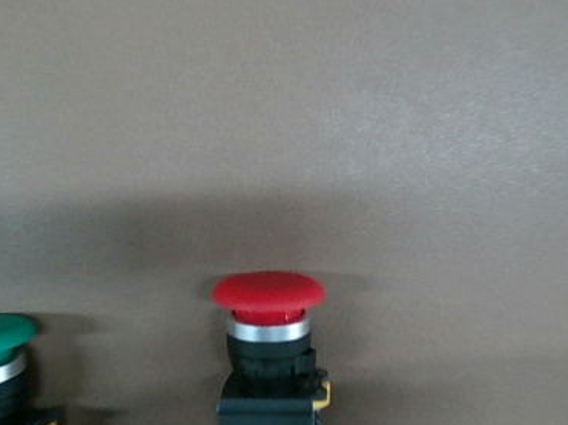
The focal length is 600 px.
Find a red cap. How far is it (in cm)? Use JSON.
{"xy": [263, 298], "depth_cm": 19.4}
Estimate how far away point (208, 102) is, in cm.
21.4
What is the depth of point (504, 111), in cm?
21.6
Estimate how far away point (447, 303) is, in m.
0.23
